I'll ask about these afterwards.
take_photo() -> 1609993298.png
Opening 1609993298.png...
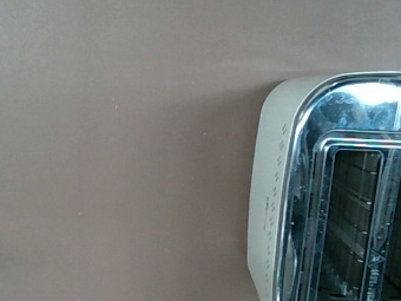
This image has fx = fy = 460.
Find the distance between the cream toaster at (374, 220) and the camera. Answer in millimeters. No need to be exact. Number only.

370

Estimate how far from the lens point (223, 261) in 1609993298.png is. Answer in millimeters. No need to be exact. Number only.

549

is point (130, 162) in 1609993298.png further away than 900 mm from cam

No

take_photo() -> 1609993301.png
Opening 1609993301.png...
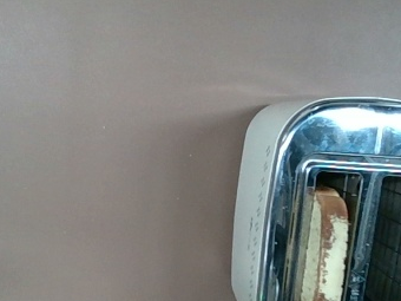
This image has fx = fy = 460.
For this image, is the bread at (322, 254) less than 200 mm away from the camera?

No

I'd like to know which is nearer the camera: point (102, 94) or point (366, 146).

point (366, 146)

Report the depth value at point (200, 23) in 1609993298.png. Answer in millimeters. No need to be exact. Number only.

511

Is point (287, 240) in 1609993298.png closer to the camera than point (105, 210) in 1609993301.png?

Yes

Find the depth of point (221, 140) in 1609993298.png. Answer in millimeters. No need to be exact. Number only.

529

